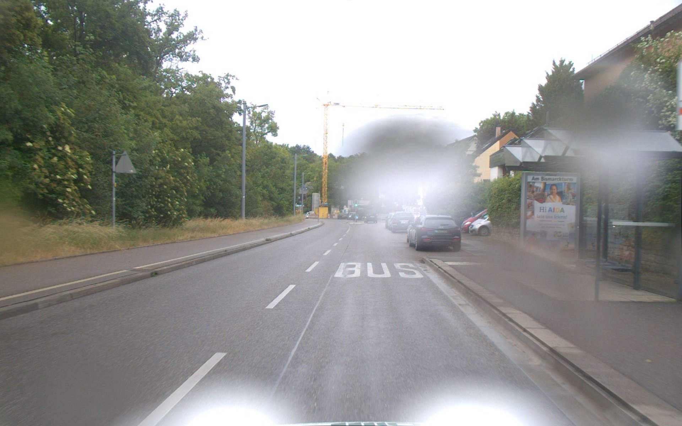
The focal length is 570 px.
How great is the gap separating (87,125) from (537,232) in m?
16.0

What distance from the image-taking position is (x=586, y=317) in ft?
24.8

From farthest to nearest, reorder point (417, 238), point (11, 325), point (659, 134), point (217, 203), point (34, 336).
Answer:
point (217, 203) > point (417, 238) > point (659, 134) > point (11, 325) > point (34, 336)

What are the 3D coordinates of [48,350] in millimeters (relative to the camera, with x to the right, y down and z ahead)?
(-3093, 1396, 5944)

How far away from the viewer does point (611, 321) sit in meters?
7.37

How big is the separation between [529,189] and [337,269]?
5519 mm

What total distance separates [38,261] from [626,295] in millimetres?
12891

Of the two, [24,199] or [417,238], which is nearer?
[24,199]

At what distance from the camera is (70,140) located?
18598mm

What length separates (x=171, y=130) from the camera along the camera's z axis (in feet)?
118

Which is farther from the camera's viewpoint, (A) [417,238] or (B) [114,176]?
(A) [417,238]

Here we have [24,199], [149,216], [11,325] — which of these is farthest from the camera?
[149,216]

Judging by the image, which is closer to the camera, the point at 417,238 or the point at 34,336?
the point at 34,336

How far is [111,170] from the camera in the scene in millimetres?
21901

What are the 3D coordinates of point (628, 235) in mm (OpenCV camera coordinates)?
(7463, 651, 15202)

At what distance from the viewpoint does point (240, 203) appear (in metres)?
42.0

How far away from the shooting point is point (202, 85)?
143 feet

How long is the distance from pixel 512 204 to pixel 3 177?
67.5ft

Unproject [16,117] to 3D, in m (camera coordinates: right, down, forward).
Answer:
(-9.96, -2.65, 17.33)

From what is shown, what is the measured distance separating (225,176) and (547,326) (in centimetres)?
3673

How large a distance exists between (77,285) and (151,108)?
2694cm

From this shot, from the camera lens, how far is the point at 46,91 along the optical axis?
17.6 meters

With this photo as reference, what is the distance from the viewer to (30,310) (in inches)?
321
